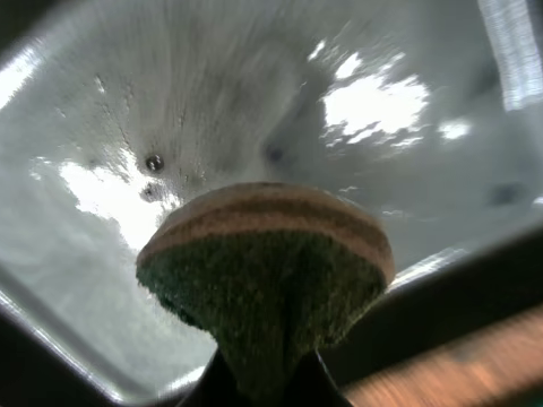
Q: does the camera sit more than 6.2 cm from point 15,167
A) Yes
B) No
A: A
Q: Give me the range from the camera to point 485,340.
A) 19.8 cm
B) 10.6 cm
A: A
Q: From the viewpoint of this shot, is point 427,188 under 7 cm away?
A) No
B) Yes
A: A
